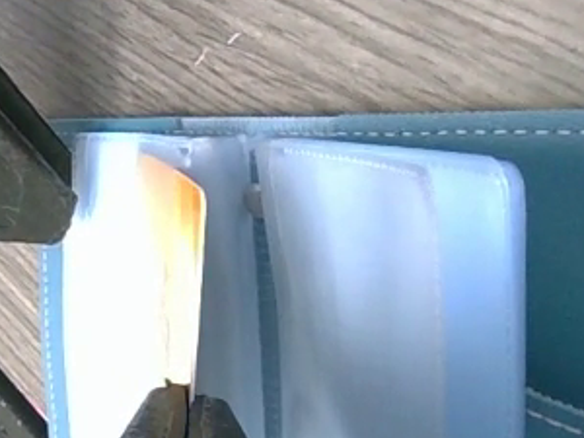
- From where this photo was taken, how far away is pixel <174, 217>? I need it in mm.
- Somewhere near 150 millimeters.
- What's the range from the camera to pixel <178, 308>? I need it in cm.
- Around 14.6 centimeters.
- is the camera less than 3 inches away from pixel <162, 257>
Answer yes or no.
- no
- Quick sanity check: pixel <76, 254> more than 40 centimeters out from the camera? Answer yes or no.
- no
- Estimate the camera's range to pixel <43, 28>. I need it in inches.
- That's 8.2 inches.
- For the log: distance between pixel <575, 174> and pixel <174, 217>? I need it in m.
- I'd say 0.066 meters.
